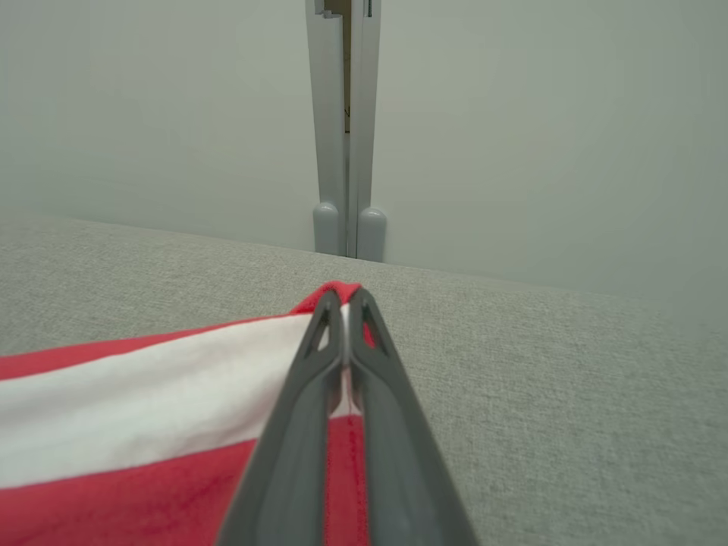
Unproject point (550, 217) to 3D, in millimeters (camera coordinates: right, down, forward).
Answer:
(231, -69, 484)

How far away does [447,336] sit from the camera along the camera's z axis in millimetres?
218

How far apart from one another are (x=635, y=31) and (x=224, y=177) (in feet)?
1.628

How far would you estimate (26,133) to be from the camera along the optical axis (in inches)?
21.67

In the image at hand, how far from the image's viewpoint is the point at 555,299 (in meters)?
0.254

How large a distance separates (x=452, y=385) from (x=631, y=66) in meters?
0.375

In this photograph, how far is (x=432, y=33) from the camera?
0.382 meters

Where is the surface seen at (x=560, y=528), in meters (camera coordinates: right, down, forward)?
(0.073, 0.096, 0.144)

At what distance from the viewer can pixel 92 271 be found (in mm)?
241

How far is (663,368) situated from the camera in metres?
0.212

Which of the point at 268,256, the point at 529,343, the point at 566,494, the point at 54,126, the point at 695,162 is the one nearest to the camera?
the point at 566,494

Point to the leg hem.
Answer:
(340, 299)

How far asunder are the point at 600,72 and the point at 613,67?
0.038 feet

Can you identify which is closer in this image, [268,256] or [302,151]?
[268,256]

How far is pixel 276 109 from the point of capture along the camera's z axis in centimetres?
46.0

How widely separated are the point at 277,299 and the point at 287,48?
1.069 feet

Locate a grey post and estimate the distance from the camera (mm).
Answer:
[345,120], 458 mm

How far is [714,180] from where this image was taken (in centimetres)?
41.8

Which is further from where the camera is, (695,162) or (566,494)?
(695,162)
